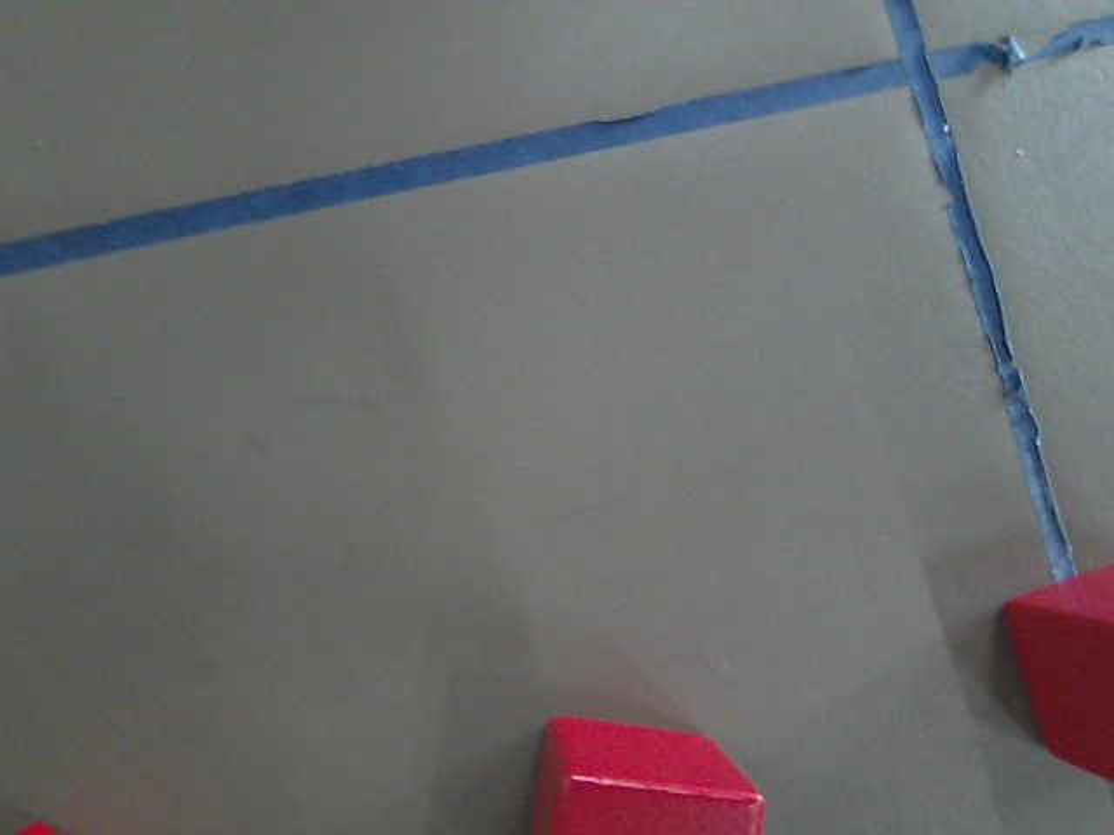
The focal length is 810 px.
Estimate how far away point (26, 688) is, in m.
0.23
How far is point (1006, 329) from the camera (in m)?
0.27
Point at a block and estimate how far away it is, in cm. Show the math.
Location: (1062, 625)
Edges: (1060, 583), (1060, 755)
Size in the image = 755 - 583 = 172 px
Physical size ≈ 5.2 cm
Distance from the camera = focal length · physical size / size in the image = 810 · 5.2 / 172 = 24.5 cm
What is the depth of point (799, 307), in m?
0.26
